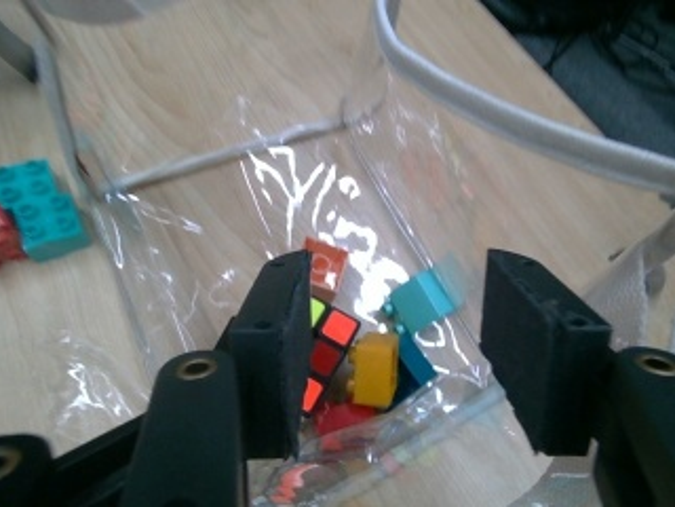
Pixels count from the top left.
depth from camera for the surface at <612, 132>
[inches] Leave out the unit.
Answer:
53.6
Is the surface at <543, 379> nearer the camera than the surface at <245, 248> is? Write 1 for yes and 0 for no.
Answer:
1
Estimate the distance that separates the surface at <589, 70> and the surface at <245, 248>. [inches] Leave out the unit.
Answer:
62.6
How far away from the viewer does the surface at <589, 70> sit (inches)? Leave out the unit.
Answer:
58.1
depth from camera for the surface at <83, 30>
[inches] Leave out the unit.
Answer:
15.1
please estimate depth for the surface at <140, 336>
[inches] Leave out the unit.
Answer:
11.0
